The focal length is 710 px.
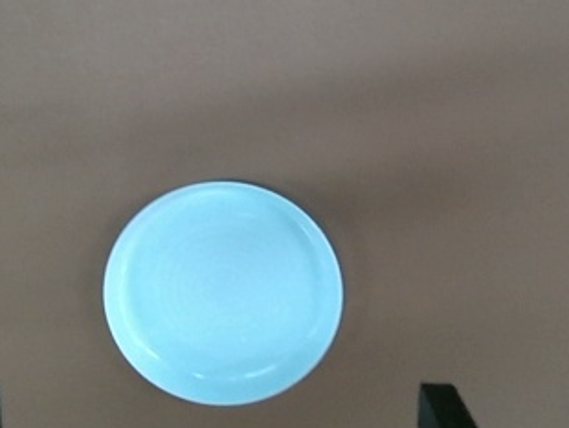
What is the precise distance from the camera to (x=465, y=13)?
0.518m

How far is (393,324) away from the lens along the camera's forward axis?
1.936 feet

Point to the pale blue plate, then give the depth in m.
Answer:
(224, 291), 0.575 m

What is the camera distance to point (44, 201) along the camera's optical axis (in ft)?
1.801

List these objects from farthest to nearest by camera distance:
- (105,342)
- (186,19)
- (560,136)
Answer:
(105,342) > (560,136) > (186,19)

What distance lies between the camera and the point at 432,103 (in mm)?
537

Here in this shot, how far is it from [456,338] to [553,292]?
0.283 ft

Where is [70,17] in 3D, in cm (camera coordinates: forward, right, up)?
(50.8, -15.8, 14.5)

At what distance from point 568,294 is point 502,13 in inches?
9.18

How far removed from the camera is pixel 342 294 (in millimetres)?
571

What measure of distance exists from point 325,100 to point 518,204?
174 mm

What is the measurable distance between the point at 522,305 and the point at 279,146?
0.237 m

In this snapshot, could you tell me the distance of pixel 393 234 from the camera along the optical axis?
1.861 ft

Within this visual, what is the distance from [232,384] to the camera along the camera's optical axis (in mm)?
592

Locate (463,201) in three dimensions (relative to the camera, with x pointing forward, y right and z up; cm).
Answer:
(56.1, 14.0, 1.1)

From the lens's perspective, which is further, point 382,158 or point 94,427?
point 94,427

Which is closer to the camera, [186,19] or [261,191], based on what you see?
[186,19]

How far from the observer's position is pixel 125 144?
1.765 feet
